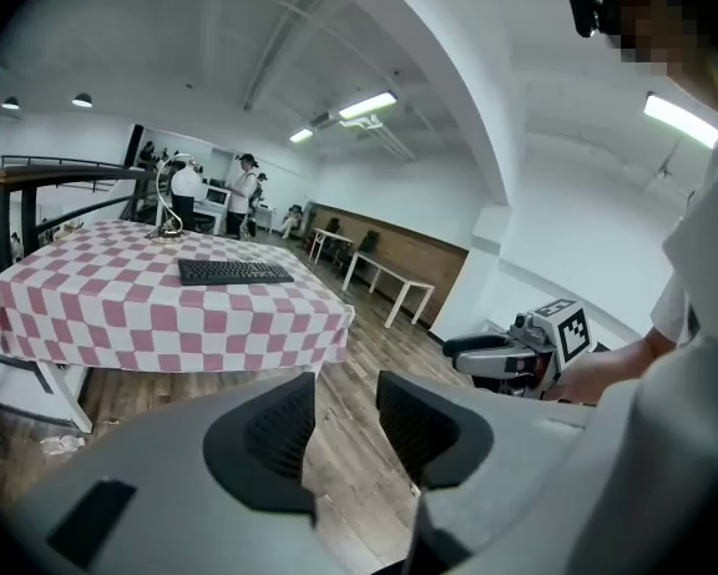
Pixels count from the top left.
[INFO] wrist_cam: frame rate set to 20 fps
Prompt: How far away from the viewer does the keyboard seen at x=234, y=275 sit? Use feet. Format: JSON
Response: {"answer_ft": 2.0}

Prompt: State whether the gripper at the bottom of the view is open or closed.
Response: The gripper is open, with a gap between its two black fingertips.

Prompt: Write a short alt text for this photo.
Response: A wide-angle gripper view of a bright room with a keyboard on a checkered tablecloth and people in the background.

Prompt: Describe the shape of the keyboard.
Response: The keyboard is a long, thin rectangle.

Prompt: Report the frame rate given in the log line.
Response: 20 fps

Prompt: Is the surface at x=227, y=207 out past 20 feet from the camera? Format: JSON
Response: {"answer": false}

